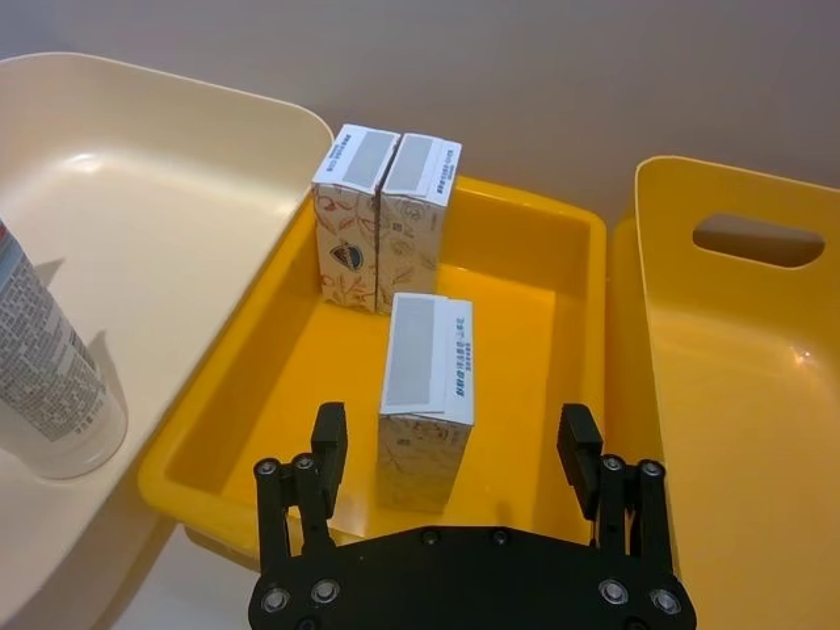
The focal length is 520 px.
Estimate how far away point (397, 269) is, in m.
0.306
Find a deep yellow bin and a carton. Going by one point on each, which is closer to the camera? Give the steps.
Deep yellow bin: pixel (523, 255), depth: about 35.7 cm
Carton: pixel (427, 420), depth: about 18.9 cm
Compare the depths: 18.9 < 35.7
Closer to the camera: carton
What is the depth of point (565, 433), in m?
0.163
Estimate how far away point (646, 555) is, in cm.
12.5
